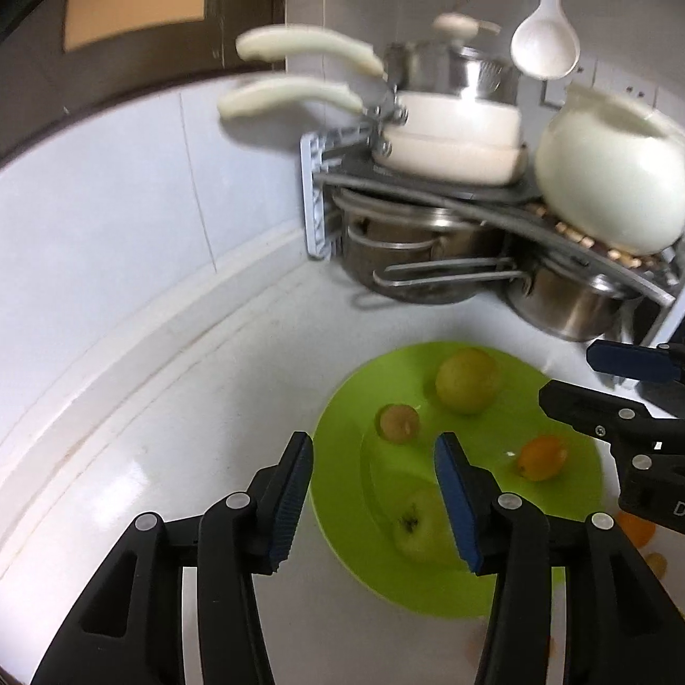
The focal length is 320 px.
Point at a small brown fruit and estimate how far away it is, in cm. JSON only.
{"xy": [397, 422], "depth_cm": 21.8}
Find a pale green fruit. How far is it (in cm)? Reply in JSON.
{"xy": [420, 525], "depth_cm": 15.4}
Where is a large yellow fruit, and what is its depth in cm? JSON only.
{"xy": [466, 381], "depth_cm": 22.5}
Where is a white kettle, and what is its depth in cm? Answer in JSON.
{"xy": [615, 179], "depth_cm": 15.9}
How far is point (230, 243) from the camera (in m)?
0.31
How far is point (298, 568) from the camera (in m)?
0.17
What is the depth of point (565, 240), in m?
0.22
